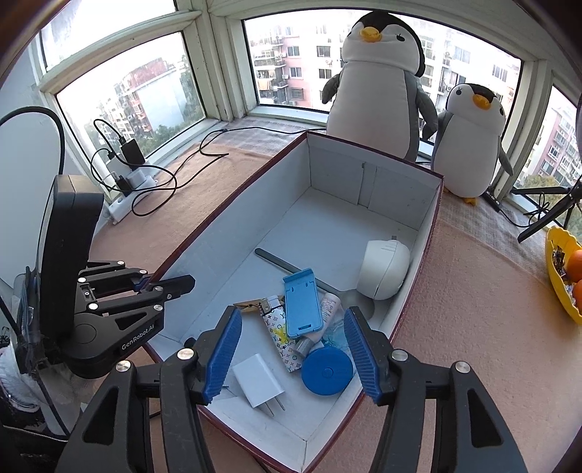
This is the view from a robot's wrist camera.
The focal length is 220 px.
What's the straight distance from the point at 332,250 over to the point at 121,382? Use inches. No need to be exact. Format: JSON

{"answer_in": 10}

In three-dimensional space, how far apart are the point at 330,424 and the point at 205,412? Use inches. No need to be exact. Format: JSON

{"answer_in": 4}

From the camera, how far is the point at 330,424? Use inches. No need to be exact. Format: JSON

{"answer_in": 5}

